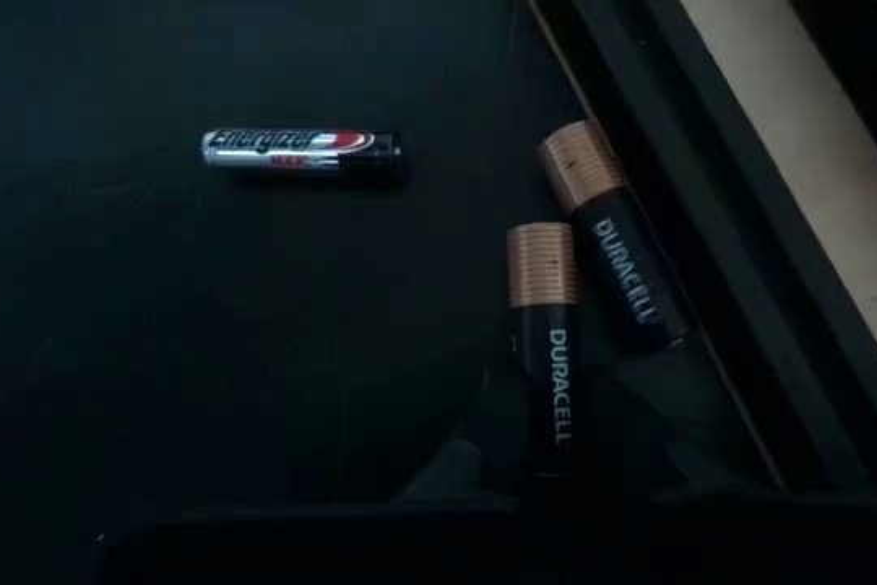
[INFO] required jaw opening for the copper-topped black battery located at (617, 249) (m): 0.013
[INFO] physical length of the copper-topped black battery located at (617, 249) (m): 0.045
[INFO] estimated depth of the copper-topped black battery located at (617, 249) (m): 0.099
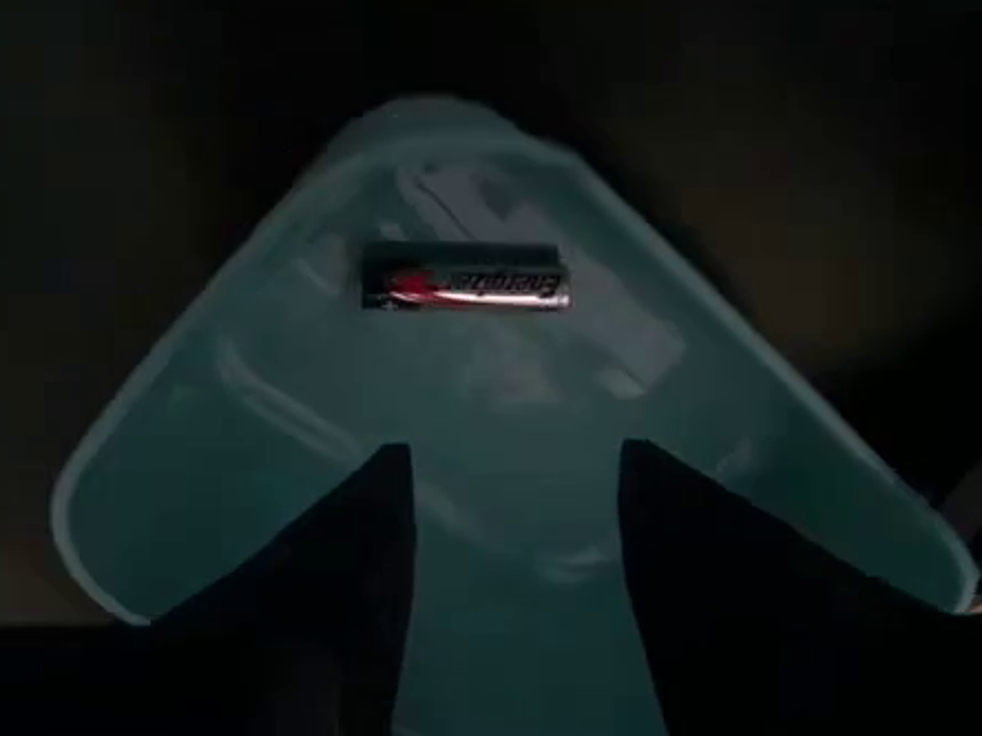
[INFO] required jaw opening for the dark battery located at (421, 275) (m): 0.013
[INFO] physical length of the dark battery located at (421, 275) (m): 0.043
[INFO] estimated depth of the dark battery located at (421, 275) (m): 0.146
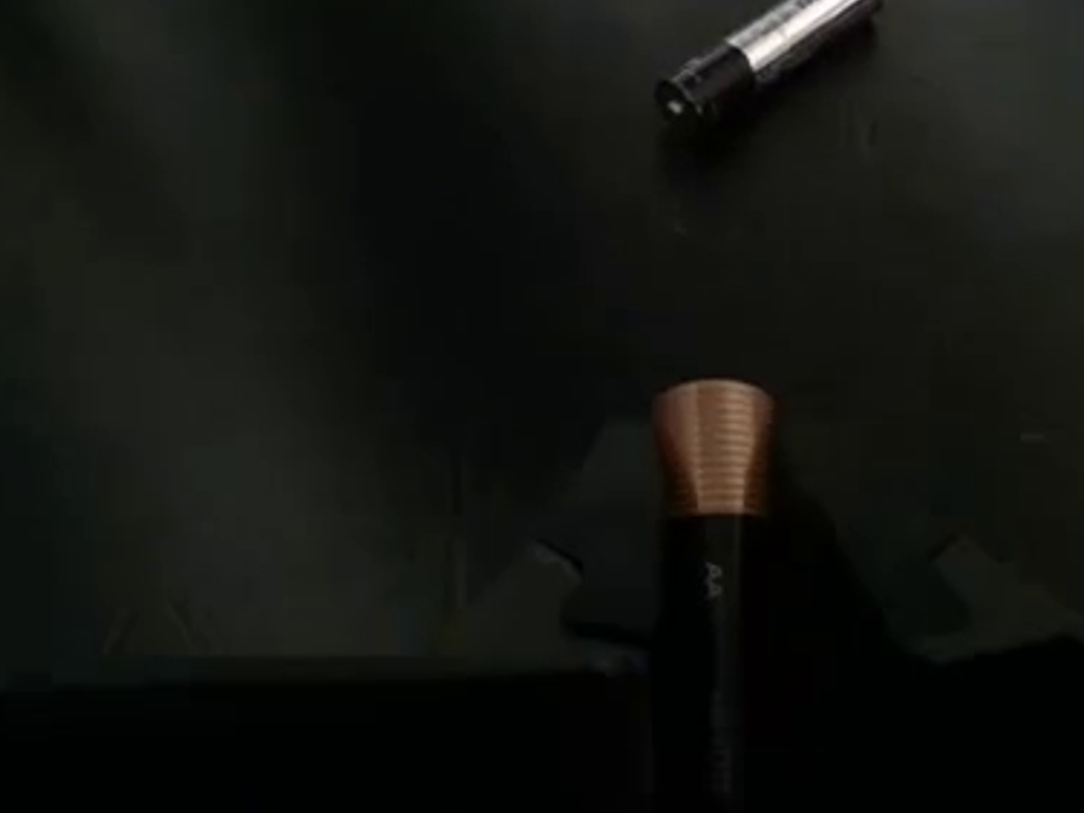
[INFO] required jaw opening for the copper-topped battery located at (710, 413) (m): 0.011
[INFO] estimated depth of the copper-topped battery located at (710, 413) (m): 0.095
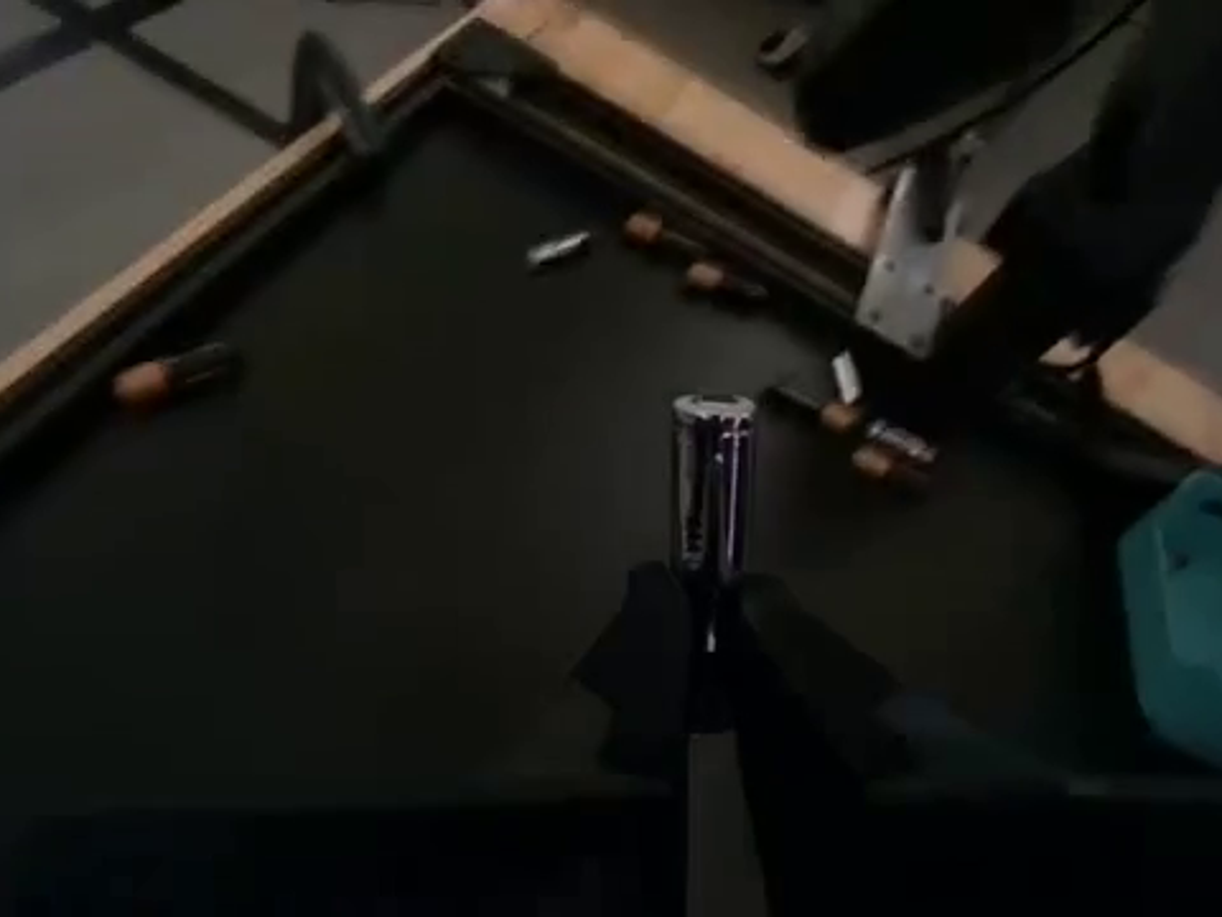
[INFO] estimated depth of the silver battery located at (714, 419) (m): 0.096
